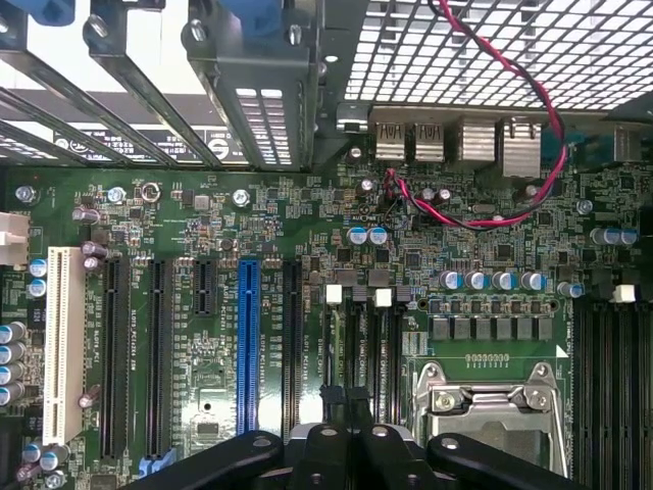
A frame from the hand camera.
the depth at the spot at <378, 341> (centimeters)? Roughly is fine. 19
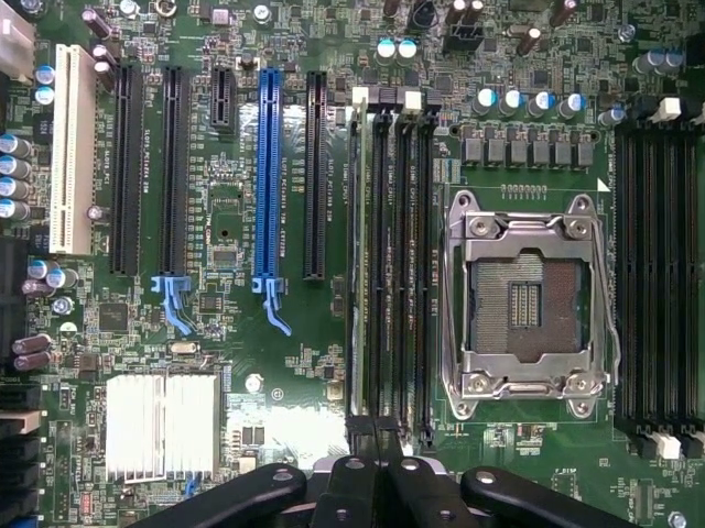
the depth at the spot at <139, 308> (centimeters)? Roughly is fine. 19
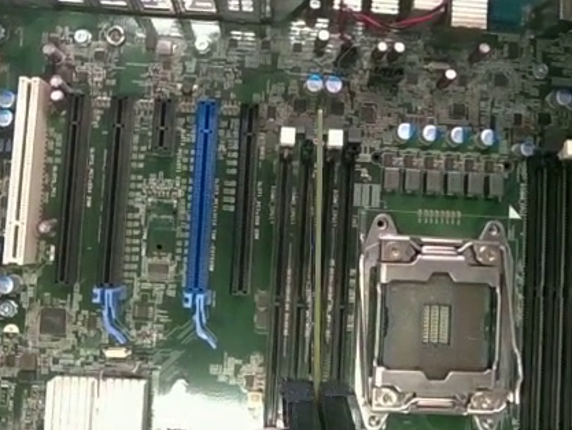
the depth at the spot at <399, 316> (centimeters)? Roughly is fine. 26
